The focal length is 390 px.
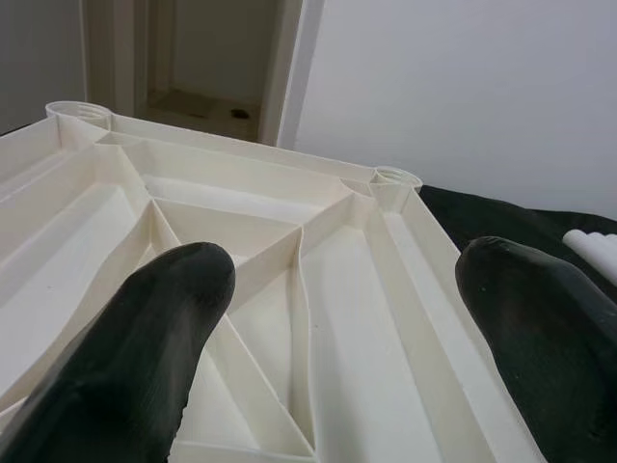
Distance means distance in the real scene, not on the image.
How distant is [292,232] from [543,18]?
420 millimetres

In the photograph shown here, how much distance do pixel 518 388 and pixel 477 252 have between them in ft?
0.099

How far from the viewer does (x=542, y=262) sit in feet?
0.250

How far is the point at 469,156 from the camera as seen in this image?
20.70 inches

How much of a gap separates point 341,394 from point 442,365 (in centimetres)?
5.8

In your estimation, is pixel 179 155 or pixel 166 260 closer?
pixel 166 260

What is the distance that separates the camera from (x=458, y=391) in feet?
0.604

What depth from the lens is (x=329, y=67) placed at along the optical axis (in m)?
0.458

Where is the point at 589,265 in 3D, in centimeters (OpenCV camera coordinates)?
(30.0, 4.0, 42.8)

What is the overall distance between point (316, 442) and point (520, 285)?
105 mm

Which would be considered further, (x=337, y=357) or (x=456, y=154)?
(x=456, y=154)

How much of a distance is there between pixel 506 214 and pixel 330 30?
0.303 metres

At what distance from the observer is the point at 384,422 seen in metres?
0.170

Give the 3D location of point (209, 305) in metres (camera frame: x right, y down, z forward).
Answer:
(-0.023, 0.017, 0.088)

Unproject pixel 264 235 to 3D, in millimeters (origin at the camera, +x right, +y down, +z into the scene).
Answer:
(-35, 5, 283)

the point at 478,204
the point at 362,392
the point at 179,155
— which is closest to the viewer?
the point at 362,392

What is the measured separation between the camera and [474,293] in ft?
0.305

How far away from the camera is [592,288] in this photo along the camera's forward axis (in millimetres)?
69

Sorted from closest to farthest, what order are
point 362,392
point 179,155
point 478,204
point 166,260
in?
point 166,260
point 362,392
point 179,155
point 478,204

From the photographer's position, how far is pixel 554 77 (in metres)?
0.492

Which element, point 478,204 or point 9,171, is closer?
point 9,171

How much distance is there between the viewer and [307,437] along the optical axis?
0.151 metres

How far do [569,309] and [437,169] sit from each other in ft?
1.598
